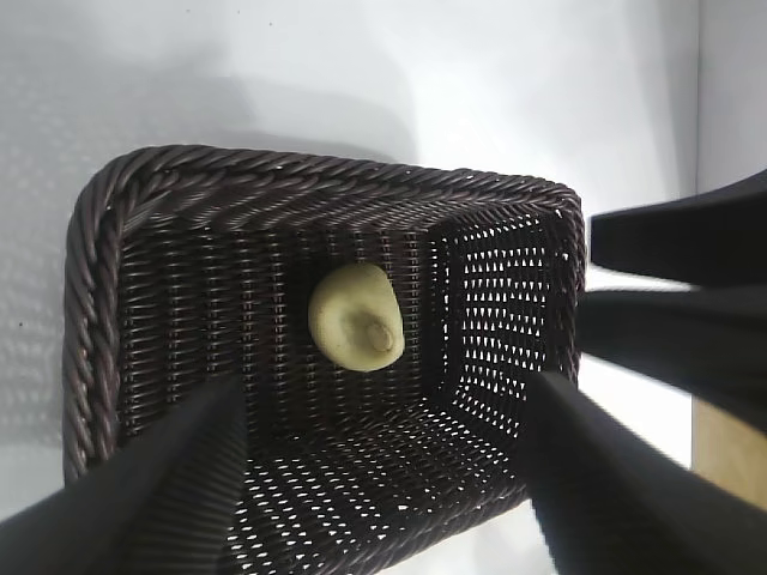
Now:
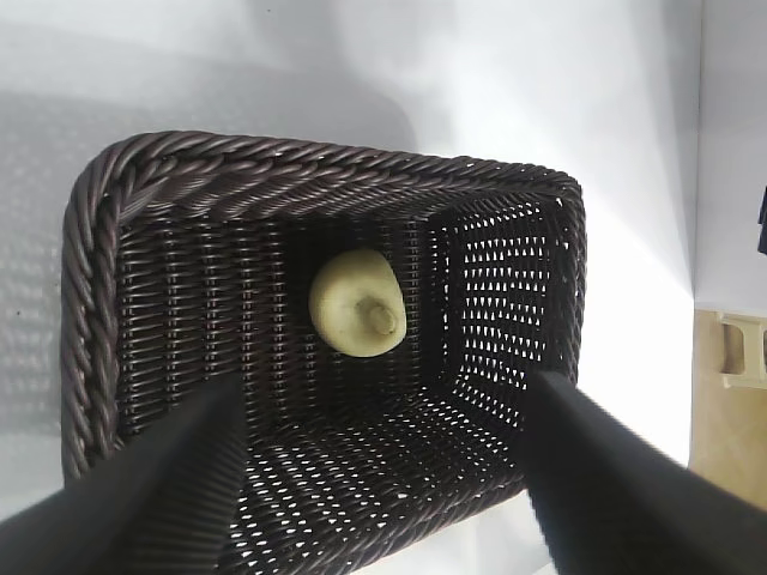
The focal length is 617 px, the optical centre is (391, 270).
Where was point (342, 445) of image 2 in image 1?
[342, 456]
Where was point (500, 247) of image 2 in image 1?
[500, 258]
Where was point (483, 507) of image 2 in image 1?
[484, 518]
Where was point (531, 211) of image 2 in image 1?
[530, 222]
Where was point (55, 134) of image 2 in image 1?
[58, 147]
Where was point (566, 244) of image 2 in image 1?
[565, 255]
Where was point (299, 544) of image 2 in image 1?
[299, 556]
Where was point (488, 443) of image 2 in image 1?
[488, 454]
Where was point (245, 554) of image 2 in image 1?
[245, 566]
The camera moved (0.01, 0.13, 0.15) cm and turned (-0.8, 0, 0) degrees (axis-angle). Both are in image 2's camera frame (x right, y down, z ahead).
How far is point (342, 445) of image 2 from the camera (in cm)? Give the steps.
Match in image 1: (342, 456)
Lens distortion: small
Corrected for the turn = (342, 456) rotated by (0.8, 0, 0) degrees = (342, 447)
Shift in y = 447 - 445 = 2 px, too small to triangulate
Depth ~ 34.5 cm
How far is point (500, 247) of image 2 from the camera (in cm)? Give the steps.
Match in image 1: (500, 258)
Lens distortion: small
Corrected for the turn = (500, 258) rotated by (0.8, 0, 0) degrees = (500, 249)
Shift in y = 249 - 247 = 2 px, too small to triangulate
Depth ~ 38.0 cm
